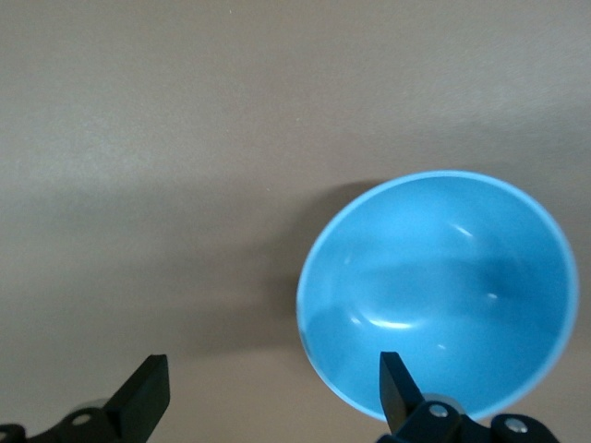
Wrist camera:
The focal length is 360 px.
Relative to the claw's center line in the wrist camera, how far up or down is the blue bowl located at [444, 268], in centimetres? Roughly 3.1 centimeters up.
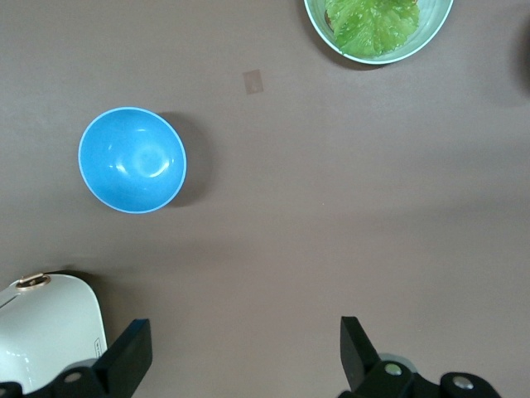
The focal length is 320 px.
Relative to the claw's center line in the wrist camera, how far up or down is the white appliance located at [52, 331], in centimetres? Roughly 11.0 centimeters down.
